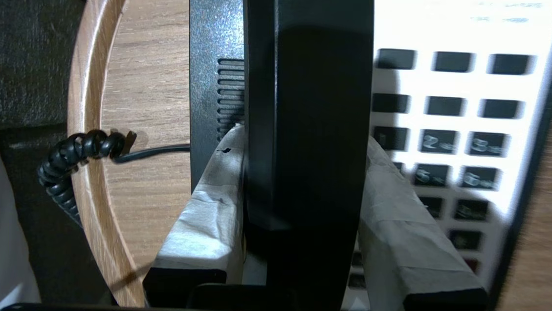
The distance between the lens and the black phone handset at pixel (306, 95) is 10 cm.
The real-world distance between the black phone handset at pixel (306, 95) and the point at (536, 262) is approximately 19 cm.
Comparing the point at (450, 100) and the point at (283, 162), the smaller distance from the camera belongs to the point at (283, 162).
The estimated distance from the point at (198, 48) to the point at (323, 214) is 11 cm.
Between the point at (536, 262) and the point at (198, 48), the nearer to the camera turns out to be the point at (198, 48).
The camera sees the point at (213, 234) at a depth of 9 cm.
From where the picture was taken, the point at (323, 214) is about 10 cm away.
